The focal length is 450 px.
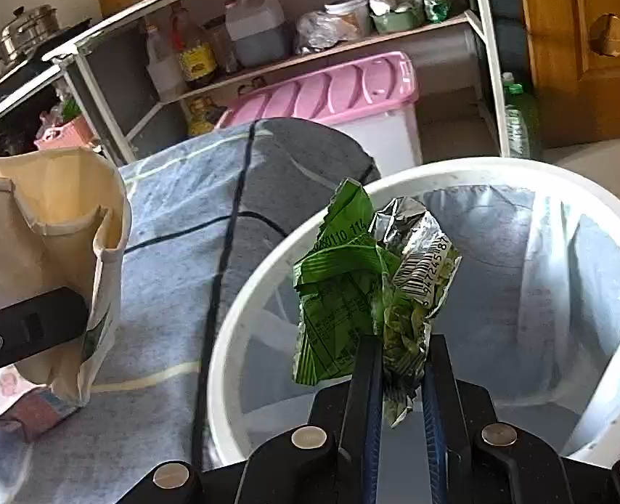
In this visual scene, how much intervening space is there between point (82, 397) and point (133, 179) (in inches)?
16.57

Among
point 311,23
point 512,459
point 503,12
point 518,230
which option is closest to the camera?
point 512,459

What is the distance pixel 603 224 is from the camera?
0.644 ft

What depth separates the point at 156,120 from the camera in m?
1.346

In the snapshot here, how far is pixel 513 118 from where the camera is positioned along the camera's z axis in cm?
98.6

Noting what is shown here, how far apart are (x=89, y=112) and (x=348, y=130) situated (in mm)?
717

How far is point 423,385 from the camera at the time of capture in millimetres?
104

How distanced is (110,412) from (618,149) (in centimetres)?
129.9

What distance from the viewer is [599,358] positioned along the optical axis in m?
0.249

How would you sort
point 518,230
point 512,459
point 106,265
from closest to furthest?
point 512,459, point 106,265, point 518,230

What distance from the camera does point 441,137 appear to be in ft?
4.341

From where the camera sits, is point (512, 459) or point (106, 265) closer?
point (512, 459)

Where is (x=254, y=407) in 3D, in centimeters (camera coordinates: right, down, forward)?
(-3.3, 8.5, 23.7)

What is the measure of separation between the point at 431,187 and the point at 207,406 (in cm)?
19.9

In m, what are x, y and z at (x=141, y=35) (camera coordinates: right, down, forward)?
(-0.599, -0.709, 1.310)

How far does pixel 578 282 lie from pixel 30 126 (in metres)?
1.605

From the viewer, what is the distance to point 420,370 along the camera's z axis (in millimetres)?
111

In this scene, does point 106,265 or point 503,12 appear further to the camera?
point 503,12

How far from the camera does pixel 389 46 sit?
1216 millimetres

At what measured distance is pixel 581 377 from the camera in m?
0.271

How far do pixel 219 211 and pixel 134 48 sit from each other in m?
1.191

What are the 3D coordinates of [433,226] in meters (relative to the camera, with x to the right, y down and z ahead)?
(0.036, -0.007, 0.126)

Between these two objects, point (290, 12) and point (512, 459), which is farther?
point (290, 12)
